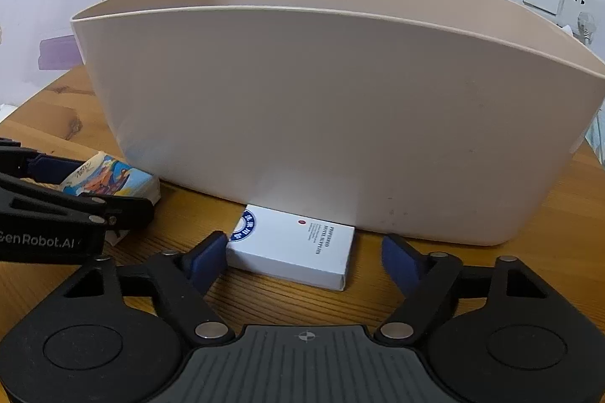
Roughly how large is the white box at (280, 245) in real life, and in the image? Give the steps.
True size ≈ 5.8 cm
Edges: (231, 234), (348, 260)
Size in pixels = √((348 - 231)² + (260 - 234)²) = 120 px
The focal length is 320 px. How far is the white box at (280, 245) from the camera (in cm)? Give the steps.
Depth = focal length · true size / size in pixels = 320 · 5.8 / 120 = 15.5 cm
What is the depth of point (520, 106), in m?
0.089
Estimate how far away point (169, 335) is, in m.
0.052
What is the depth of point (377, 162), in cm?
12.3
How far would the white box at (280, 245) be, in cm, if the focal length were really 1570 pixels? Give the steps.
Depth = focal length · true size / size in pixels = 1570 · 5.8 / 120 = 75.9 cm
